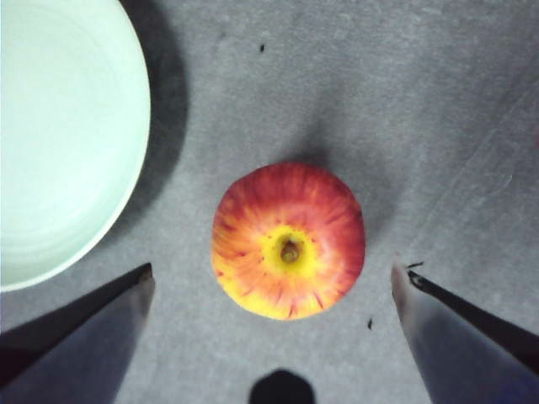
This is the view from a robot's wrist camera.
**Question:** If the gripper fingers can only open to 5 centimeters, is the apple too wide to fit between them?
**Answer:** Yes.

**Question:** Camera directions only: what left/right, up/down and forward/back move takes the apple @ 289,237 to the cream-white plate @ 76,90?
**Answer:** 12.4 centimeters left, 8.1 centimeters up, 7.2 centimeters forward.

